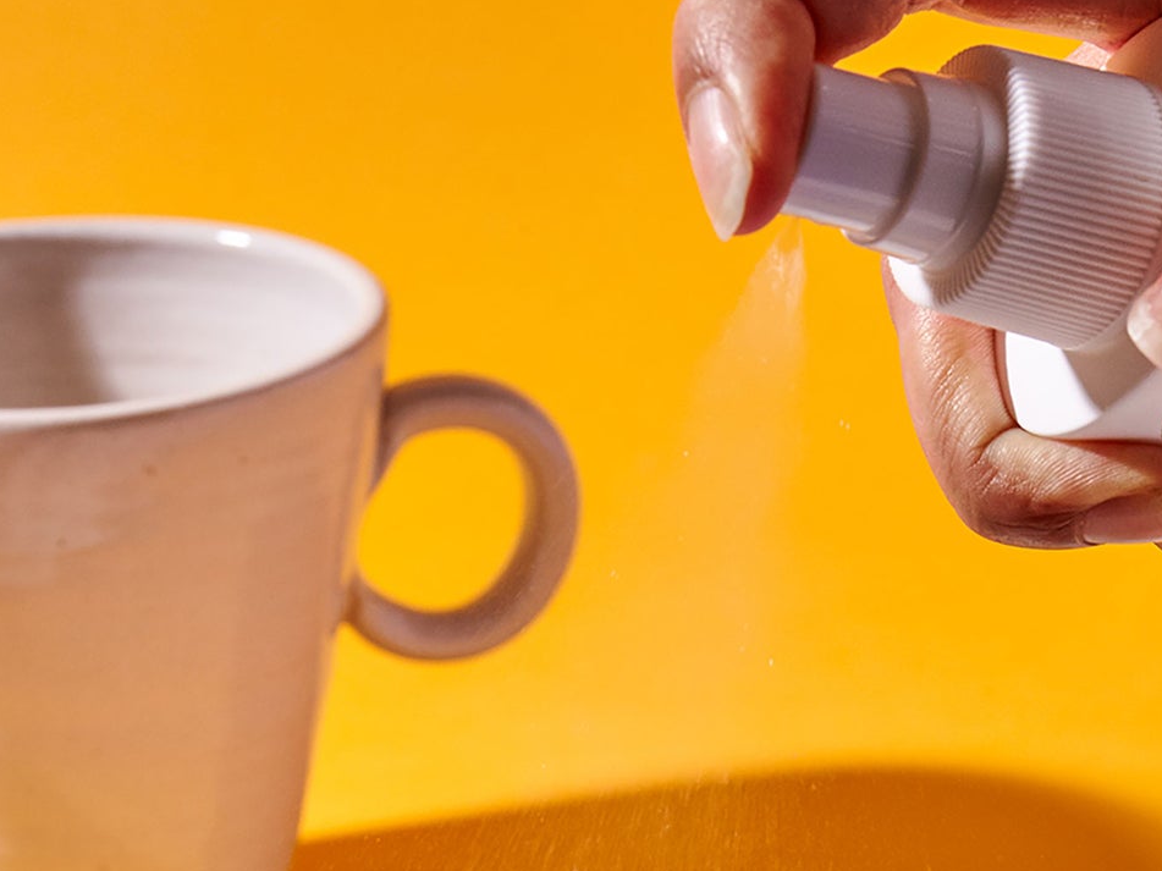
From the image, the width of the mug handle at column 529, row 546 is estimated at 27 millimeters.
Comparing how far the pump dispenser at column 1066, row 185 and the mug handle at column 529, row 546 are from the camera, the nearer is the pump dispenser.
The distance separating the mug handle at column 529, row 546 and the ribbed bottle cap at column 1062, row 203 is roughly 143 millimeters.
